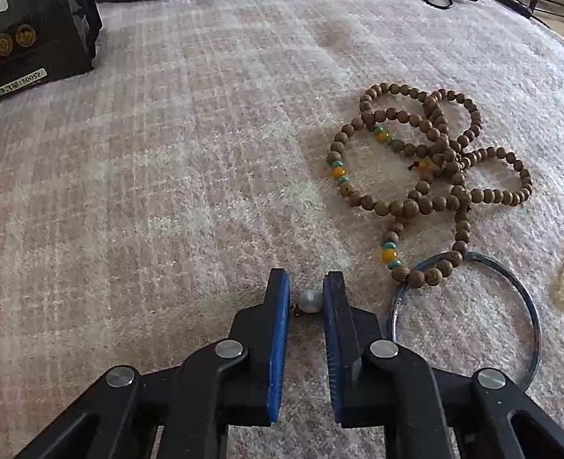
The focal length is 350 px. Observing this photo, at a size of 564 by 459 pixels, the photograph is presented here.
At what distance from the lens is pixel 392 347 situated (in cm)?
8.0

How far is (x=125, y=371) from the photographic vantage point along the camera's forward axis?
0.243 ft

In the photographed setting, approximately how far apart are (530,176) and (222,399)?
7.21 inches

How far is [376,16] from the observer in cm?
25.6

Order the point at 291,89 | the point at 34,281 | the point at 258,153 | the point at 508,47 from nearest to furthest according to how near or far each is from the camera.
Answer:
the point at 34,281
the point at 258,153
the point at 291,89
the point at 508,47

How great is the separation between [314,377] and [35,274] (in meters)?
0.120

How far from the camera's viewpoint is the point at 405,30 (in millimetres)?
246

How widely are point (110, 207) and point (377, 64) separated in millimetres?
185

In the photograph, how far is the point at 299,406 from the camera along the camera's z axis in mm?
105

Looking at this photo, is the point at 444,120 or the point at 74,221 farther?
the point at 444,120

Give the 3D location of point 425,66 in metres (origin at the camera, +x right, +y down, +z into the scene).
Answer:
(0.101, -0.114, 0.215)

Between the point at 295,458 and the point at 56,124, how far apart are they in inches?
8.08

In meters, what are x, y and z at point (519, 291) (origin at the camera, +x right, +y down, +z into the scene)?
(0.102, 0.030, 0.127)

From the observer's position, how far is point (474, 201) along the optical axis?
14.0 cm

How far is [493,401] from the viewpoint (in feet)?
0.193

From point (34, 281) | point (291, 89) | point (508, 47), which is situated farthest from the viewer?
point (508, 47)

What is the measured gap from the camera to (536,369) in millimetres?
107

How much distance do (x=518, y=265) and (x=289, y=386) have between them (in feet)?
0.369

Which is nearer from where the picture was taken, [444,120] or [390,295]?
[390,295]

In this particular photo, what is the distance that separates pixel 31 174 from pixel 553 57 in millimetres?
461

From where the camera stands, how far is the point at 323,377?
0.363ft

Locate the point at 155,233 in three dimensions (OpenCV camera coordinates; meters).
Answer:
(-0.051, 0.002, 0.138)

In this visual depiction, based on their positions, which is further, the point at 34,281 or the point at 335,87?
the point at 335,87
